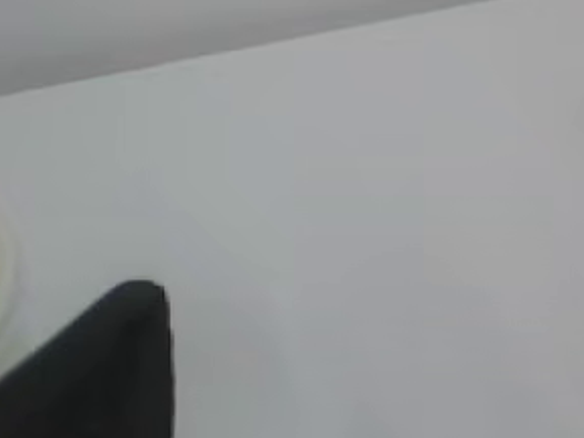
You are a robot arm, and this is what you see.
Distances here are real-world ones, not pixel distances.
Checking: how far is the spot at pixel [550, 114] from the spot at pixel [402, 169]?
About 0.06 m
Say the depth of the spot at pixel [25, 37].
About 0.43 m
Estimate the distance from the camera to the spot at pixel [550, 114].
About 0.36 m
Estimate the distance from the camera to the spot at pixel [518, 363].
About 0.28 m
